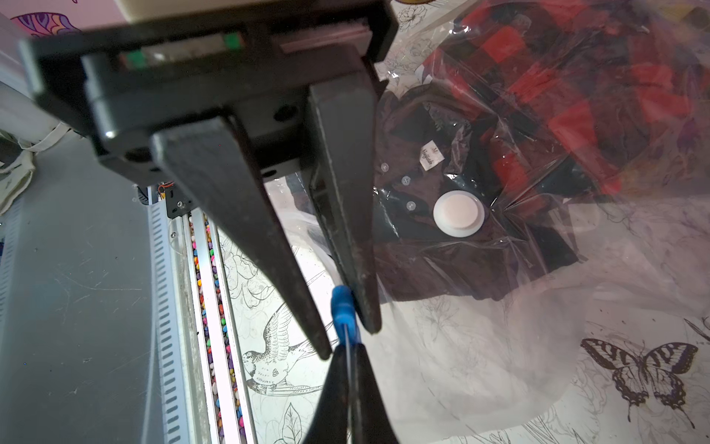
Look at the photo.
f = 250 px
When the round white valve at (x=456, y=213) and the blue slider clip at (x=342, y=308) are compared by camera distance, the farther is the round white valve.
